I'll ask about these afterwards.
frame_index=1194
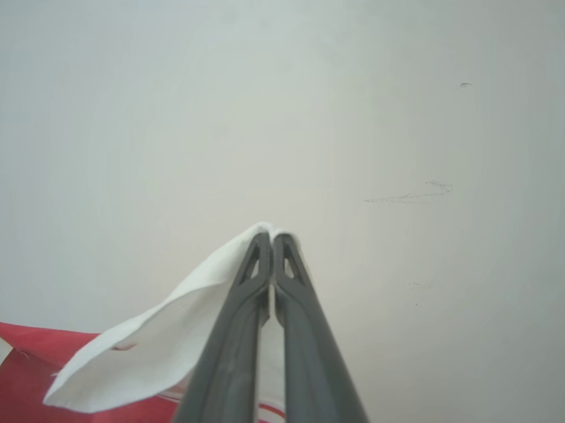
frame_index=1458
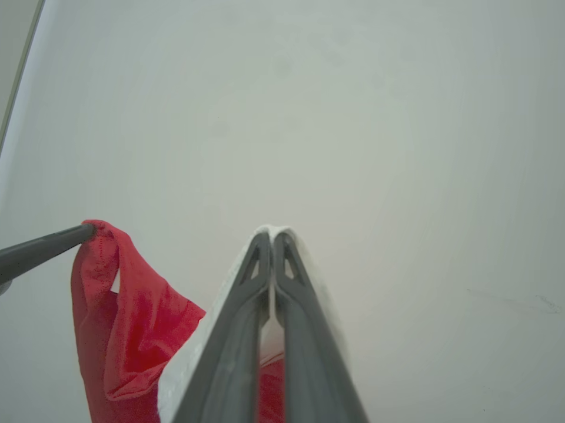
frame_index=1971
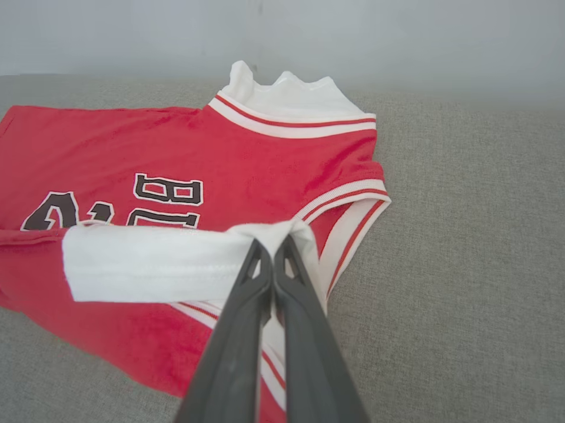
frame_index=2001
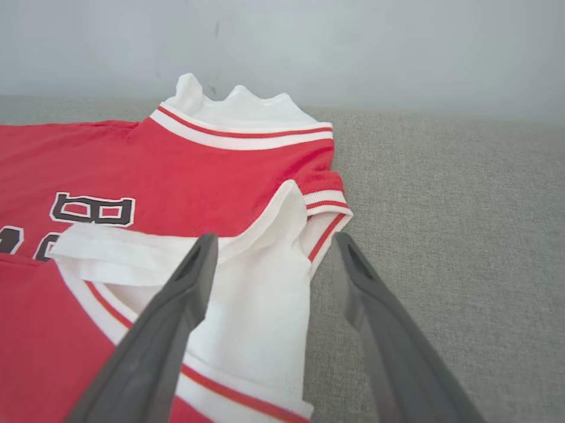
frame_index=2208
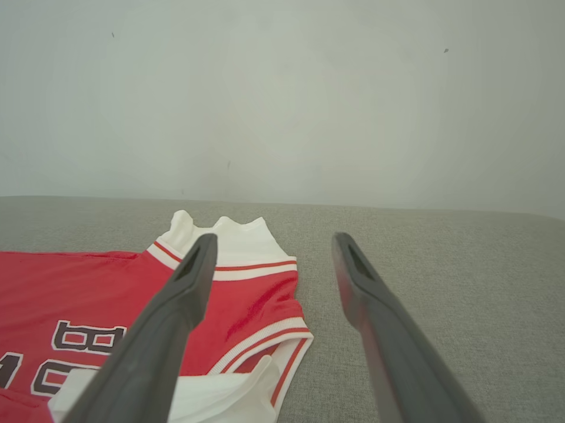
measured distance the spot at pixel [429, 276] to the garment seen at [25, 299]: 15 inches.
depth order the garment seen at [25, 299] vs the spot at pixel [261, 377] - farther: The garment seen at [25, 299].
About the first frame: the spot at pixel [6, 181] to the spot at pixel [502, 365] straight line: 27 inches.
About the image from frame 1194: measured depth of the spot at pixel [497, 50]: 12 inches.
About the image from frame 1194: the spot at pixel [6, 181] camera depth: 16 inches.
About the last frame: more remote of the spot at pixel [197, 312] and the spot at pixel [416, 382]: The spot at pixel [197, 312].
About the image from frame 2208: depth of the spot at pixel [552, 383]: 7 inches.
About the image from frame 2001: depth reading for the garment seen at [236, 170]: 8 inches.
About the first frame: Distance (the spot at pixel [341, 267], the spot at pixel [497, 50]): 12 inches.
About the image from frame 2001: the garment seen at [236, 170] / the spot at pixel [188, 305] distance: 5 inches.
